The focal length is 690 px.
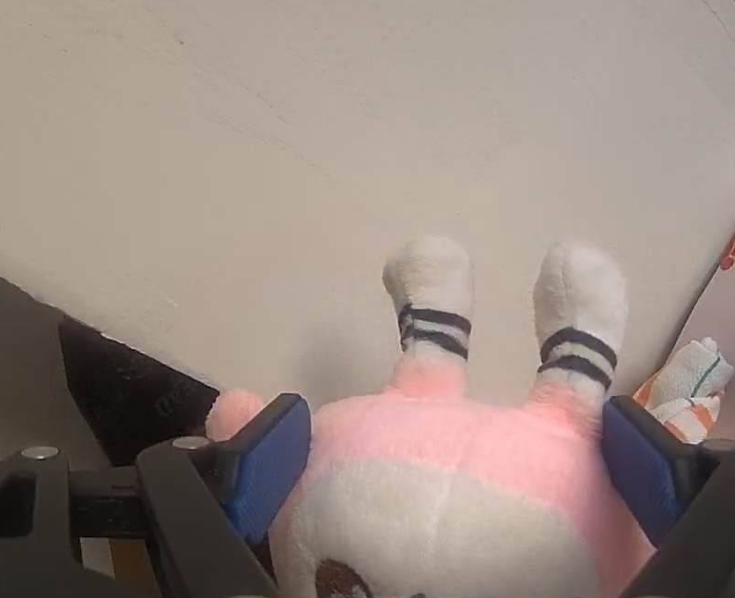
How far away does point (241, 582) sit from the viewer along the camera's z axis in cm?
6.5

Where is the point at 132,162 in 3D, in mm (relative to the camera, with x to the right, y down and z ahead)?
(-78, -43, 214)

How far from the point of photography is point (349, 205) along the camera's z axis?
24.9 centimetres

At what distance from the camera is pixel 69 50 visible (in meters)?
0.195

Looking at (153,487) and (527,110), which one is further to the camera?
(527,110)

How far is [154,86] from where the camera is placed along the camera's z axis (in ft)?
0.683

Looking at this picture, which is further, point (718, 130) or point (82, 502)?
point (718, 130)

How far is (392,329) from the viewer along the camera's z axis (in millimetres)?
275

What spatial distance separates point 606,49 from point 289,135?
14.1cm

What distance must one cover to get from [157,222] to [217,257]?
25 mm

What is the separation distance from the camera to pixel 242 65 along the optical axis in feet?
0.709

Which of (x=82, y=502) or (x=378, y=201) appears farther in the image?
(x=378, y=201)

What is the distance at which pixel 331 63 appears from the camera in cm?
22.7

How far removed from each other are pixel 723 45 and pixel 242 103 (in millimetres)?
236

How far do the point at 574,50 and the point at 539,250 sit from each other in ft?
0.285

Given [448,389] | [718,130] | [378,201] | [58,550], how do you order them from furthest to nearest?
1. [718,130]
2. [378,201]
3. [448,389]
4. [58,550]

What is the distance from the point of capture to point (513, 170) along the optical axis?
27.0cm

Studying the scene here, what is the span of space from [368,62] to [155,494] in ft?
0.611

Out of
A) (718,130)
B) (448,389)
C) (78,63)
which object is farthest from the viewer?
(718,130)

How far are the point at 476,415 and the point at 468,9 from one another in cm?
17.2

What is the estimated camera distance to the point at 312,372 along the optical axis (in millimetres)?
267

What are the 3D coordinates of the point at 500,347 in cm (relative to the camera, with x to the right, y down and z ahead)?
(5.8, 2.1, 29.9)

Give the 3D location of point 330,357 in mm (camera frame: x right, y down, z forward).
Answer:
(-15, 23, 268)
